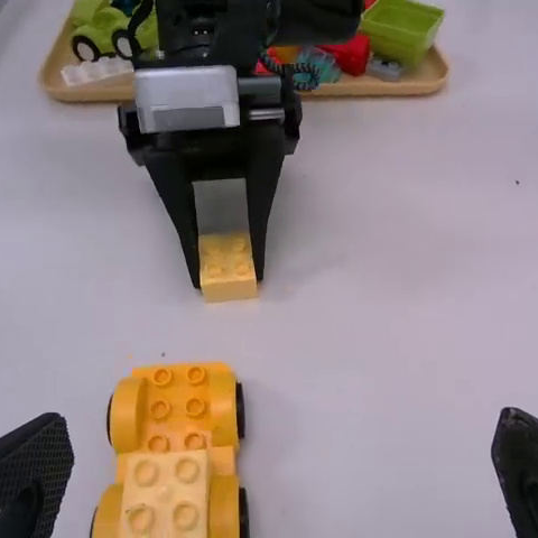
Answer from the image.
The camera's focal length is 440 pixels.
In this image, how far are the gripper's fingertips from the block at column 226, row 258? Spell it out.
one hundred seventy-two millimetres
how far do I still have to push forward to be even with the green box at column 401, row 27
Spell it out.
four hundred twelve millimetres
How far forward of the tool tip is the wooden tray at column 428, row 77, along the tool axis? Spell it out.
three hundred eighty-eight millimetres
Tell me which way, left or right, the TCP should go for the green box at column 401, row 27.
right
